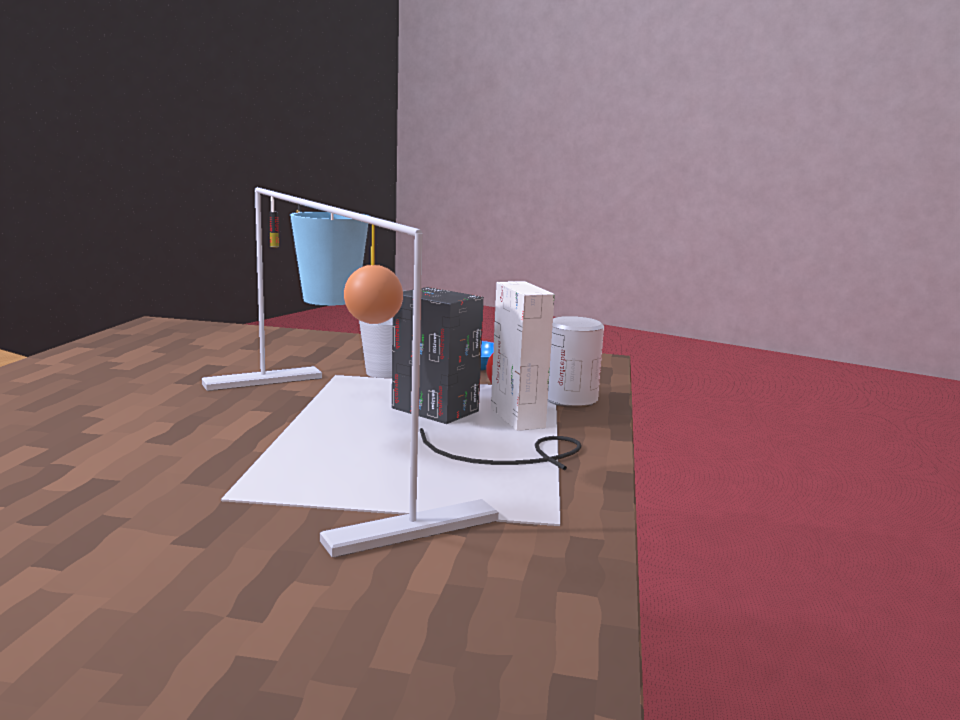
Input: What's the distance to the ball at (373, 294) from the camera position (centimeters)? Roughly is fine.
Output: about 72 cm
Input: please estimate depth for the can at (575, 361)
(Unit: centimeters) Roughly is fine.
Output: about 105 cm
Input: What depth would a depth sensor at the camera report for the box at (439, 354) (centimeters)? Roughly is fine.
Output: about 97 cm
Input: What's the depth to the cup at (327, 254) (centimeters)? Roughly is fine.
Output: about 84 cm
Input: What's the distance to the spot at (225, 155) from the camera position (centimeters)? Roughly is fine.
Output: about 398 cm
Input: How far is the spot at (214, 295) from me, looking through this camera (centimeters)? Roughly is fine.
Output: about 407 cm
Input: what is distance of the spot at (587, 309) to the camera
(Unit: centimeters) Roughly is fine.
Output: about 468 cm
